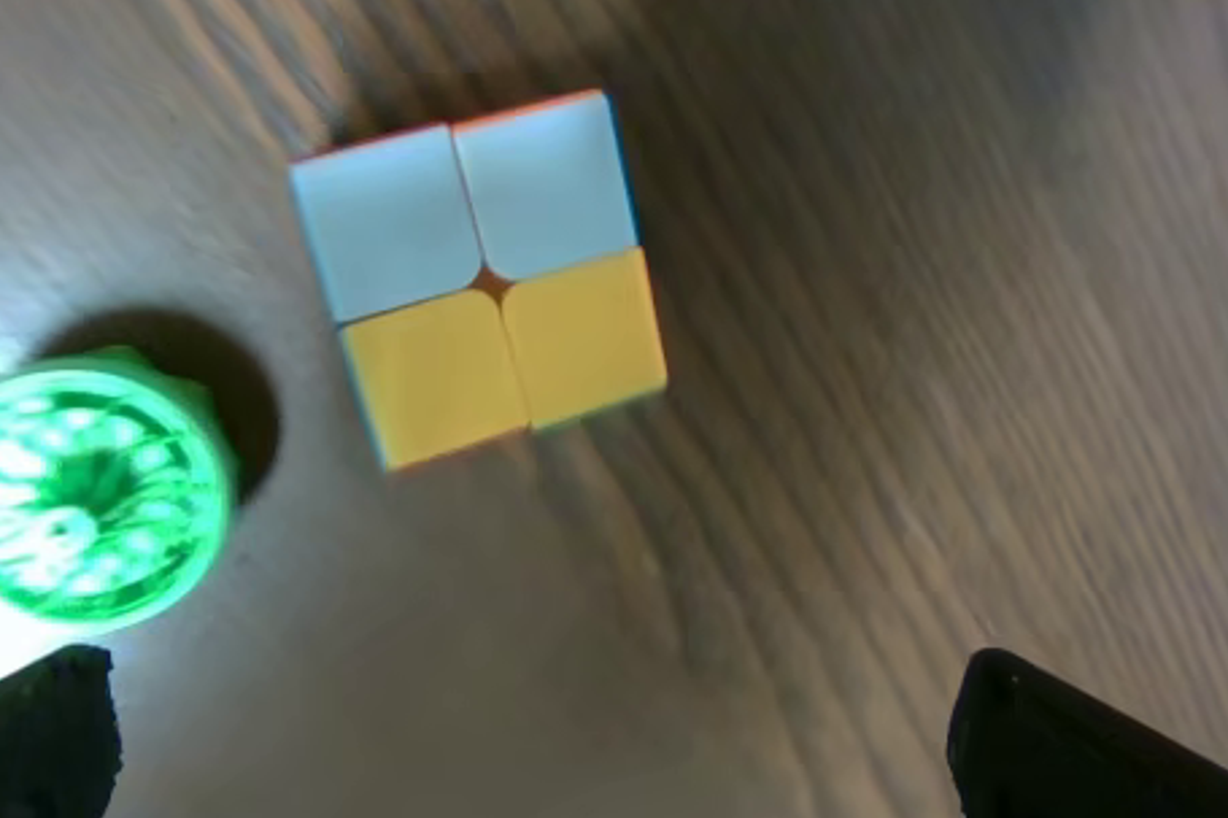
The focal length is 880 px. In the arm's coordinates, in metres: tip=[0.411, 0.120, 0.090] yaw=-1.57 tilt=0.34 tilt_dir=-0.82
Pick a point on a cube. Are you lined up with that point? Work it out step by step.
Cube: at (427, 355)
Where the gripper would land: (399, 441)
Gap right in the image: about -0.001 m
Gap up in the image: about 0.029 m
Image right, in the arm's axes = (cos(yaw), sin(yaw)) = (cos(-1.57), sin(-1.57)) = (0.001, -1.000)
Image up, in the arm's axes = (-sin(yaw), cos(yaw)) = (1.000, 0.001)
Move = gap right * image right + gap up * image up = -0.001 * (0.001, -1.000) + 0.029 * (1.000, 0.001) = (0.029, 0.001) m
New position = tip + move = (0.411, 0.120) + (0.029, 0.001) = (0.440, 0.121) m
Length of the move = sqrt(0.029^2 + 0.001^2) = 0.029 m
Lined up (within 0.02 m)? 0.029 >= 0.02, so no
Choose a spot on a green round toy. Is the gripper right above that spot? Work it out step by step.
Green round toy: at (87, 462)
Where the gripper would land: (399, 441)
Gap right in the image: about -0.057 m
Gap up in the image: about 0.007 m (as if seen from straight overhead; perspective puts the point's pixel below the landing spot)
Image right, in the arm's axes = (cos(yaw), sin(yaw)) = (cos(-1.57), sin(-1.57)) = (0.001, -1.000)
Image up, in the arm's axes = (-sin(yaw), cos(yaw)) = (1.000, 0.001)
Move = gap right * image right + gap up * image up = -0.057 * (0.001, -1.000) + 0.007 * (1.000, 0.001) = (0.007, 0.057) m
New position = tip + move = (0.411, 0.120) + (0.007, 0.057) = (0.418, 0.177) m
Length of the move = sqrt(0.007^2 + 0.057^2) = 0.057 m
Lined up (within 0.02 m)? 0.057 >= 0.02, so no
